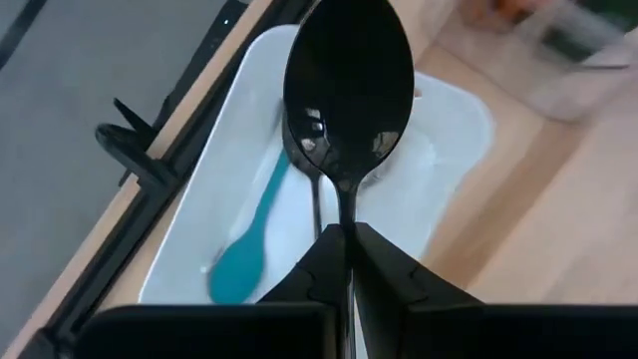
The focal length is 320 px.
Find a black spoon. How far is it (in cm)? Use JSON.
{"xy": [349, 90], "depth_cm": 9.8}
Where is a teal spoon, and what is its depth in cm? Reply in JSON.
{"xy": [247, 244], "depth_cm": 25.6}
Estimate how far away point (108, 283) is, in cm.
27.5
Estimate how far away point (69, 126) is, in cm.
124.4
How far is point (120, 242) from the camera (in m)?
0.272
